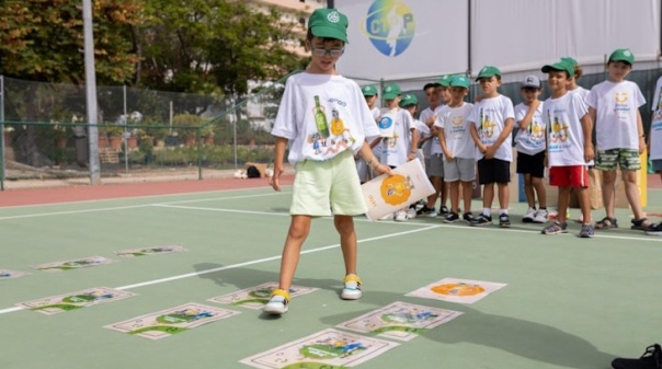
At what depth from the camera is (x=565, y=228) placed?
6930 mm

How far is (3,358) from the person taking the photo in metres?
3.11

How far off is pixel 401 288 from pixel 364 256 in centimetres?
131

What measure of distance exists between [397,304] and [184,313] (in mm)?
1288

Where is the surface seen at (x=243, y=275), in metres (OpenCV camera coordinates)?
(-0.68, 0.71, 5.03)

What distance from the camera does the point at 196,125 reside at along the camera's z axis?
2042 cm

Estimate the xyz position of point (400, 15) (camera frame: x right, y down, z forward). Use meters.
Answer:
(2.38, -5.78, 22.12)

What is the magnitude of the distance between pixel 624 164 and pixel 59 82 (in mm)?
19992

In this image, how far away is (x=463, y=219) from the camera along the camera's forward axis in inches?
324

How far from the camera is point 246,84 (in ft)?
117

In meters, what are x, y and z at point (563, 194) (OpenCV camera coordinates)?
(2.49, 0.11, 6.91)

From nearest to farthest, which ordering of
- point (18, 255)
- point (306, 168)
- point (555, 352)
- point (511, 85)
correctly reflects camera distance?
point (555, 352) → point (306, 168) → point (18, 255) → point (511, 85)

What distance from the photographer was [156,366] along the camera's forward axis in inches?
116

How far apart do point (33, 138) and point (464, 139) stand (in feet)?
40.4

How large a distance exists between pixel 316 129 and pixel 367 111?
0.42m

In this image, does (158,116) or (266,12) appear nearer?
(158,116)

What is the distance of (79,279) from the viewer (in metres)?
4.94

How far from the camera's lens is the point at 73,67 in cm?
2138

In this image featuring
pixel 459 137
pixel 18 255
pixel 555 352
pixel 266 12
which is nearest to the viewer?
pixel 555 352

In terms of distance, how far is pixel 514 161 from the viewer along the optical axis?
10406mm

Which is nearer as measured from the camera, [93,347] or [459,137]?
[93,347]

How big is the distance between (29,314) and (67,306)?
0.24 metres

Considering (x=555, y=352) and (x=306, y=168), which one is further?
(x=306, y=168)
